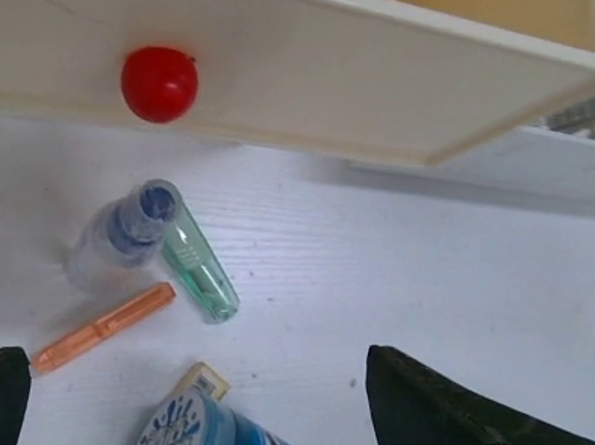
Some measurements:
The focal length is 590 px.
Which way, right or left in the camera's view, would the green tube at 200,276 move if kicked on the side turned away from the orange pen at 103,329?

left

Would the green tube at 200,276 survive a crop that discards the right half of the image?

yes

If objects in the photo were listed from top to bottom, which of the small spray bottle at 124,233 or the orange pen at 103,329 would come later?

the orange pen

Which vertical edge of the picture, left or right, is nearest to the small spray bottle at 124,233?

left

If the camera image were accidentally flipped horizontally once, which side of the gripper would the orange pen at 103,329 be on, right or left?

right

Of the two upright gridlines in a rule-of-thirds overlay, which one, right or left, is more distant from the small spray bottle at 124,233?

right

